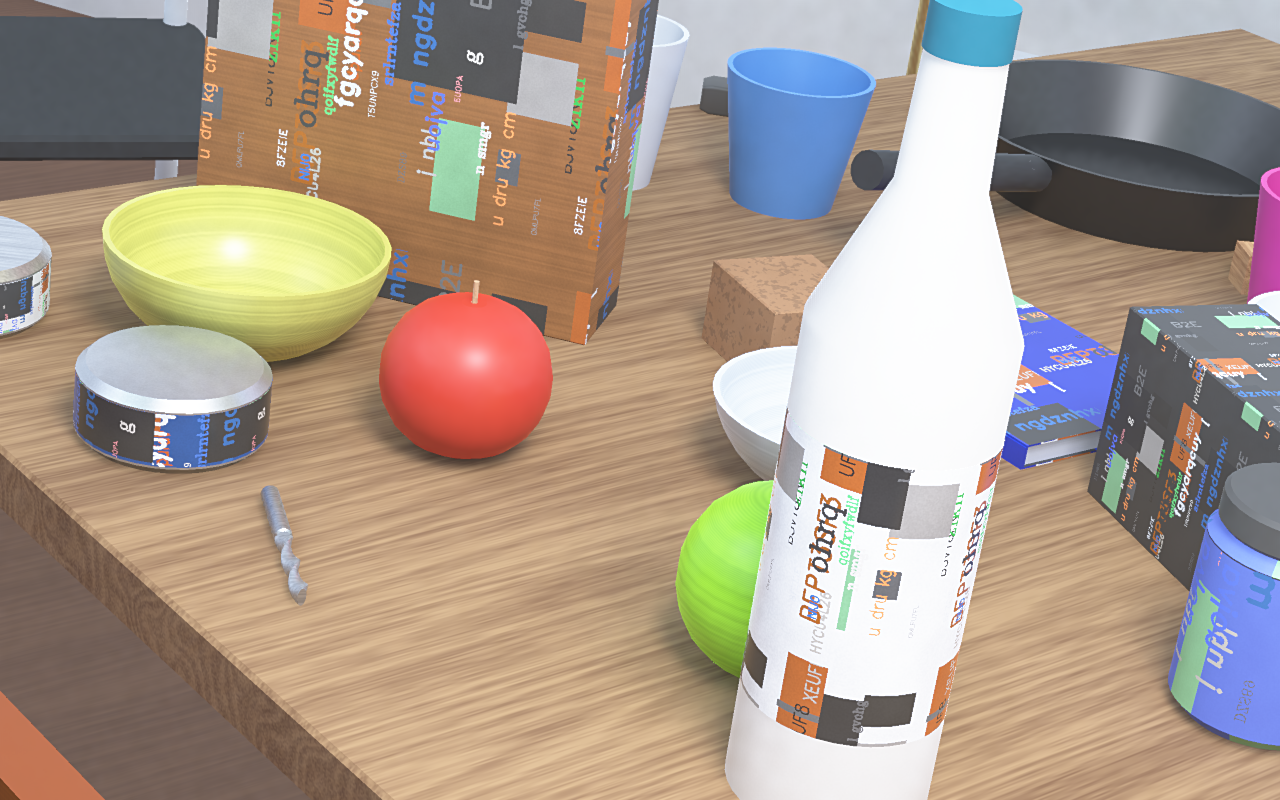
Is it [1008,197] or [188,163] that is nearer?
[1008,197]

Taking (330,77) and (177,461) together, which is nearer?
(177,461)

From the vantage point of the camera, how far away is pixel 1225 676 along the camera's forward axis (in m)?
1.02

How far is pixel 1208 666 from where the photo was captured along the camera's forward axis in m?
1.02

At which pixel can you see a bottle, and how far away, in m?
(888,455), 0.867 m

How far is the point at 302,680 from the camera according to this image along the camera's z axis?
0.98 metres

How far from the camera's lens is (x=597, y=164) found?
4.120 ft

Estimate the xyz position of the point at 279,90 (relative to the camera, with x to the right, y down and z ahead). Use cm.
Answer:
(-17.8, -15.3, 128.7)

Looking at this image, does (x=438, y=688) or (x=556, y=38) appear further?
(x=556, y=38)

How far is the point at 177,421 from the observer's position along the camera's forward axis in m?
1.10

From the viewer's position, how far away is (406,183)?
1.29m

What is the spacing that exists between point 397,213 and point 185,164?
284.6cm

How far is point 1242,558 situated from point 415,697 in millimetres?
322

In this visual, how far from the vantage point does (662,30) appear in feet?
4.95

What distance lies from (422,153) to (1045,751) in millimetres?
459

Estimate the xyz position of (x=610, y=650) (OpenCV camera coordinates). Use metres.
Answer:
(-0.012, 0.099, 1.031)

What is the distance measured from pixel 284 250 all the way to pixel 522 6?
17.4cm

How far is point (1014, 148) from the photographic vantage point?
60.18 inches
